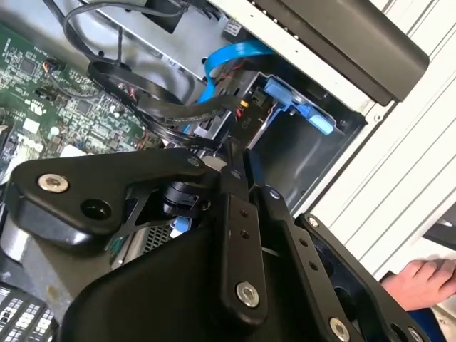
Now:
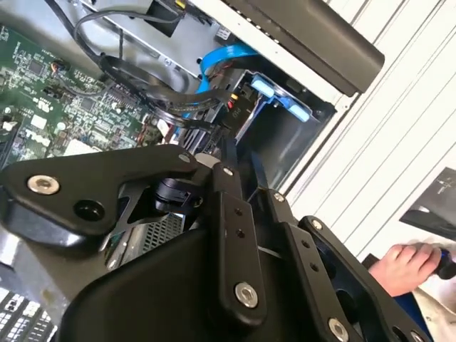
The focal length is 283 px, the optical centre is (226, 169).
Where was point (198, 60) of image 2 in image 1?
[203, 59]
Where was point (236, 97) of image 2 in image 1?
[246, 105]
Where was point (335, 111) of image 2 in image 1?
[366, 123]
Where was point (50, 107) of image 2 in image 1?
[44, 110]
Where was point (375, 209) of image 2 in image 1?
[396, 224]
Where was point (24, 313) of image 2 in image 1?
[17, 325]
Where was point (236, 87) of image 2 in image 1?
[247, 92]
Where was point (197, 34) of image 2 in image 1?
[202, 30]
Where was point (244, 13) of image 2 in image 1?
[258, 3]
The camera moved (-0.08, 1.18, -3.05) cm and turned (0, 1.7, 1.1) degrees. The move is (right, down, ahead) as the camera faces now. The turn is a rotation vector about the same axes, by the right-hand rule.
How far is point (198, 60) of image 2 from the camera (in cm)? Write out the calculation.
Match in image 1: (203, 59)
Lens distortion: small
Corrected for the turn = (203, 59) rotated by (0, -1.7, -1.1) degrees = (192, 59)
Parallax in x = 192 − 198 = -6 px, too small to triangulate
Depth by eye ≈ 23.7 cm
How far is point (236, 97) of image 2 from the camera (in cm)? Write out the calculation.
Match in image 1: (246, 105)
Lens distortion: small
Corrected for the turn = (246, 105) rotated by (0, -1.7, -1.1) degrees = (236, 105)
Parallax in y = 105 − 97 = 8 px, too small to triangulate
Depth by eye ≈ 19.5 cm
